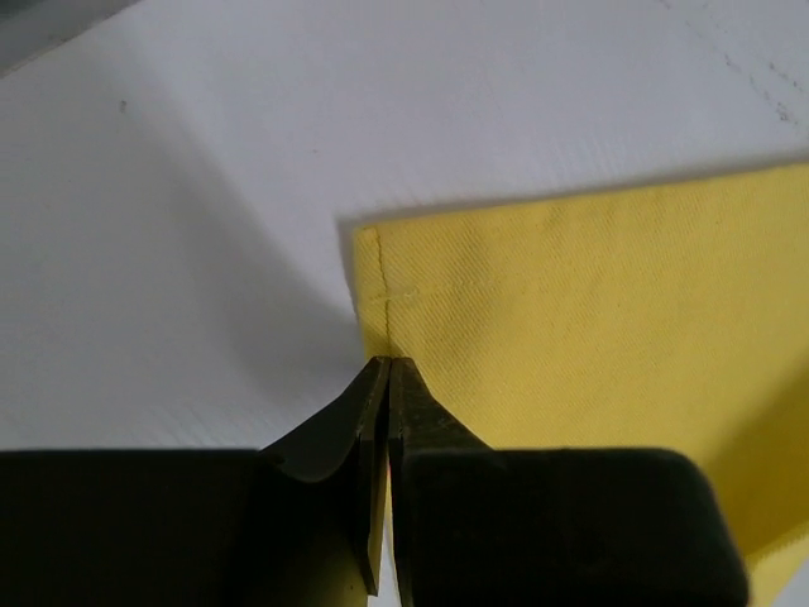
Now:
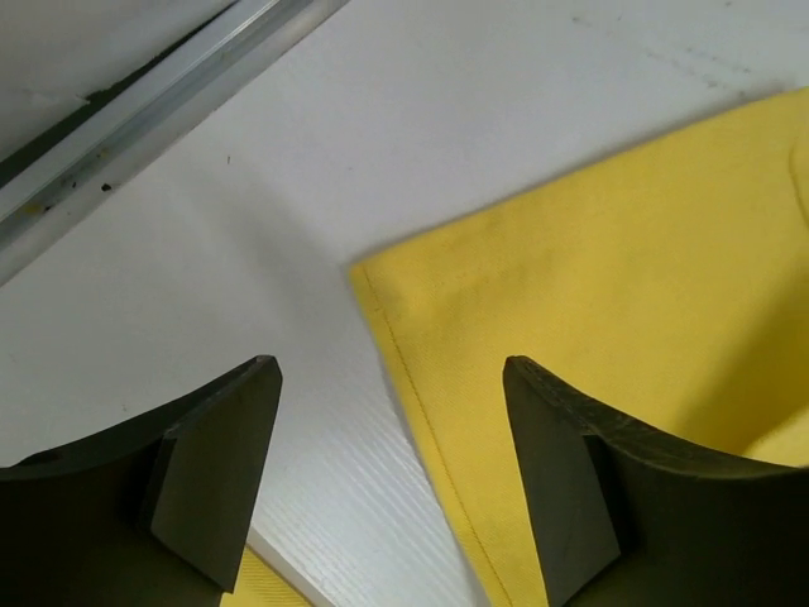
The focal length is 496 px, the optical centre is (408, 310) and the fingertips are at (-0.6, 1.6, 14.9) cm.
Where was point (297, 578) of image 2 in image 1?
out of view
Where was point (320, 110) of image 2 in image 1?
[283, 51]
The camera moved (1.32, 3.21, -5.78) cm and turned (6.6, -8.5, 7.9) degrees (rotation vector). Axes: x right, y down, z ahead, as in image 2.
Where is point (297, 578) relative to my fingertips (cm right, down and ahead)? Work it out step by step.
Match in image 1: out of view, so can't triangulate
Depth by eye ~ 21.0 cm
Right of the camera ~ -4.7 cm
Down from the camera ~ 11.5 cm
From the fingertips = (right, down, depth) - fingertips = (-4.7, 11.5, 21.0) - (-0.6, 1.6, 14.9) = (-4.1, 9.9, 6.1) cm
Between the fingers? no
